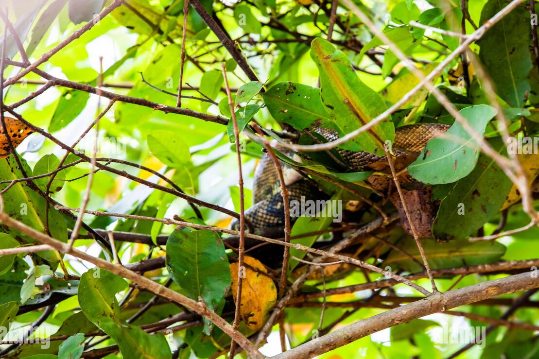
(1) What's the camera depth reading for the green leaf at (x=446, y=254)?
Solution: 761 mm
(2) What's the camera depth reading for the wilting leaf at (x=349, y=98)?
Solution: 588 mm
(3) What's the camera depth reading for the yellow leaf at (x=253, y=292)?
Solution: 666 mm
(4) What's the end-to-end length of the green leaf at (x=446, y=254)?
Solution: 117 mm
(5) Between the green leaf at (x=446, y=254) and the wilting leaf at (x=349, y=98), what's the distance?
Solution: 238 mm
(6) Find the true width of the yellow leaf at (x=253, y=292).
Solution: 38 mm
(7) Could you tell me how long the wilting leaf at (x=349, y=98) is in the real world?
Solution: 102 mm
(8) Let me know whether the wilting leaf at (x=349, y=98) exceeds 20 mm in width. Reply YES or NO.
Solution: YES
